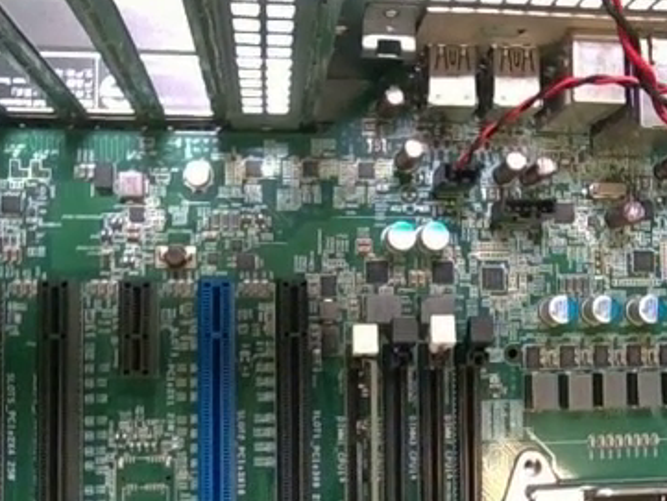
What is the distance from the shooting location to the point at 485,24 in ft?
0.61

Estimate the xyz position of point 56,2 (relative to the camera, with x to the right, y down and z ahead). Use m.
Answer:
(-0.076, -0.068, 0.208)

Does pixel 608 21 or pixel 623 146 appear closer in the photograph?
pixel 608 21

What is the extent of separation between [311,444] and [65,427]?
0.213 feet

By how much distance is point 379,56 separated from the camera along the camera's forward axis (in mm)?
190

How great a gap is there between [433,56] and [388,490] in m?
0.12

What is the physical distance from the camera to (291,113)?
0.20 m

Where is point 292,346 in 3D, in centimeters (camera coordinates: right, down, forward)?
(-1.1, 2.6, 19.5)

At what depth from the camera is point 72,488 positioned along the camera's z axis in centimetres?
18.9

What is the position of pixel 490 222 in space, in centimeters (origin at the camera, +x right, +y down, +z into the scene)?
(4.5, -0.8, 21.0)

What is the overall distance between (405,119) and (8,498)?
15.0cm

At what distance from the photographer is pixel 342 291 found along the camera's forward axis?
204 millimetres

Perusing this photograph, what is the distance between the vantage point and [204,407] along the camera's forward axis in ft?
0.62

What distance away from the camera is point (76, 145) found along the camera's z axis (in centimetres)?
20.3

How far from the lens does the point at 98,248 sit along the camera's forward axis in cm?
20.0

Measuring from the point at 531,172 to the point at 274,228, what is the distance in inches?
2.90

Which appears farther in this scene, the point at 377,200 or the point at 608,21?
the point at 377,200

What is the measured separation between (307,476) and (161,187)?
8.9 cm

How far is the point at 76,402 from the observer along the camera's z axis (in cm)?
19.2

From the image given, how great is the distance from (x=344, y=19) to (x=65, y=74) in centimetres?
8.1
